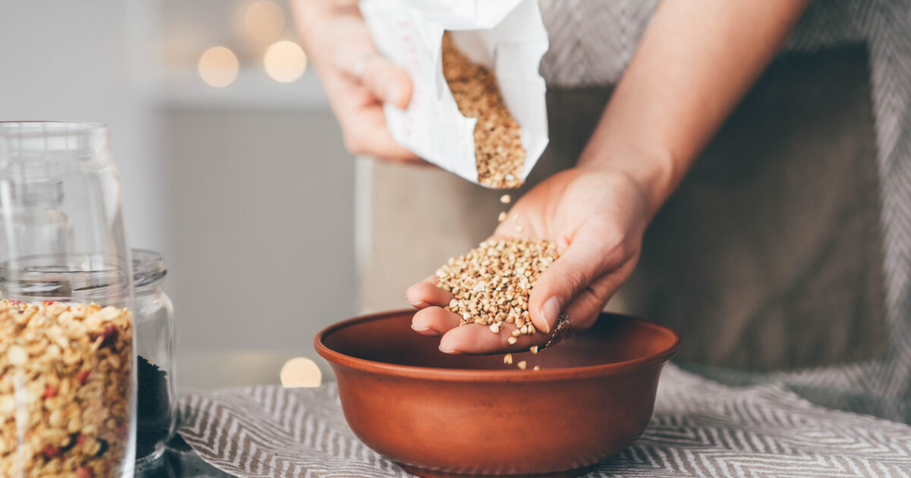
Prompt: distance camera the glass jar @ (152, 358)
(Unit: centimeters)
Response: 57.9

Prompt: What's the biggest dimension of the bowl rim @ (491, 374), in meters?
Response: 0.174

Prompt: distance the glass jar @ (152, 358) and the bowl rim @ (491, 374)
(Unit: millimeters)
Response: 207

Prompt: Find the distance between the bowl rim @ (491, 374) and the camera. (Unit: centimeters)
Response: 49.5

